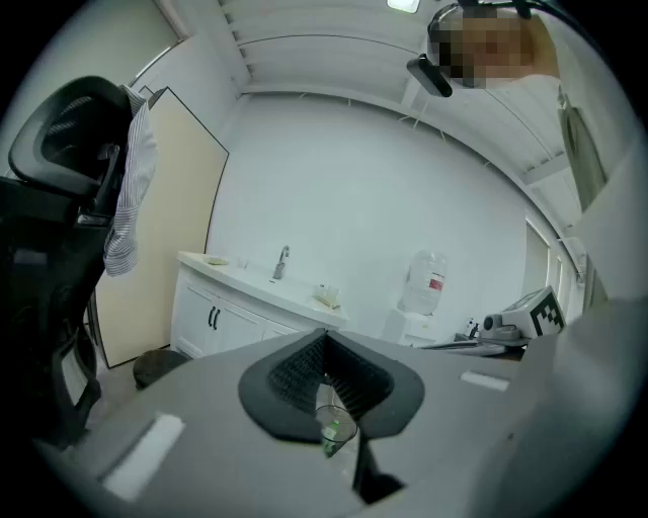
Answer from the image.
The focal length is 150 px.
### Give a pixel on a faucet, and its distance along the optical axis in centimeters. It may not be in the frame, in which case answer "N/A".
column 281, row 262, 107.5 centimeters

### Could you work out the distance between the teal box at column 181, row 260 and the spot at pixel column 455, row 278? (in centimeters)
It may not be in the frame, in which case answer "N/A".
N/A

### Where in the image can you see the white sink cabinet? It may not be in the frame, in which case answer "N/A".
column 228, row 318

### Estimate the distance between the camera and the spot at pixel column 351, row 154. (in centimeters)
Around 120.8 centimeters

